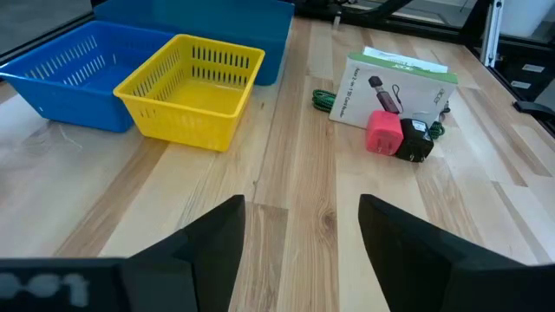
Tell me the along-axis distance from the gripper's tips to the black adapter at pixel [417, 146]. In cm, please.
Estimated 18.8 cm.
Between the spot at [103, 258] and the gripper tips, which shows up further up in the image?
The gripper tips are further up in the image.
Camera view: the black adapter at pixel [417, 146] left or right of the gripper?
Right!
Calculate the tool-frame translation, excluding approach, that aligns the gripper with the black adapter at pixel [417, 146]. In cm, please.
You'd move 13.6 cm right and 3.4 cm down.
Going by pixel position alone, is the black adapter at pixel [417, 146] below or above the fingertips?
The black adapter at pixel [417, 146] appears above the fingertips in the photo.
